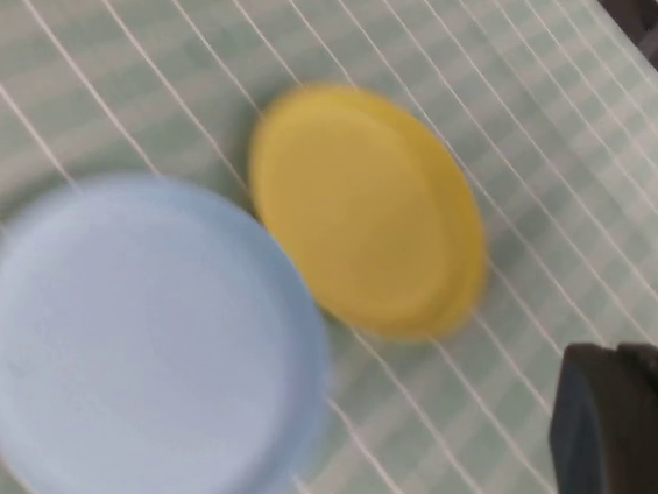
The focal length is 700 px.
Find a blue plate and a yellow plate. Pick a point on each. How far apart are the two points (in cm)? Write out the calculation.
Blue plate: pixel (140, 332), depth ≈ 37.8 cm
Yellow plate: pixel (368, 210), depth ≈ 48.6 cm
Gap across the image ≈ 14.3 cm
Depth gap = 48.6 − 37.8 = 10.8 cm
Straight-line distance = √(gap across the image² + depth gap²) = √(14.3² + 10.8²) = 17.9 cm
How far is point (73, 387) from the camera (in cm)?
35.2
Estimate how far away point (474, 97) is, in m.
0.595
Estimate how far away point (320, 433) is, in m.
0.398
